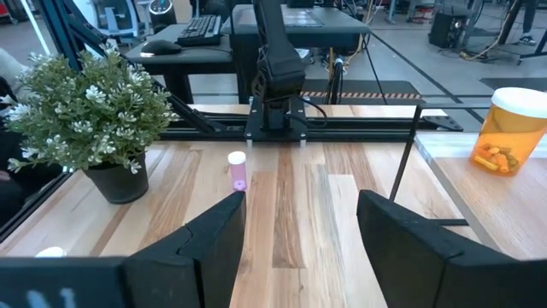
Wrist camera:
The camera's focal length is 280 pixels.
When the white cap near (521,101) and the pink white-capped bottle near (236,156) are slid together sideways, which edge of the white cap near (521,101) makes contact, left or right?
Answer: left
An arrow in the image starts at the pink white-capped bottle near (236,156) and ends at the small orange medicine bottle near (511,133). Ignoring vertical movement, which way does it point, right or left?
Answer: right
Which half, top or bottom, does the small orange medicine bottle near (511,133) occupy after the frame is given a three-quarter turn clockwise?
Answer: top
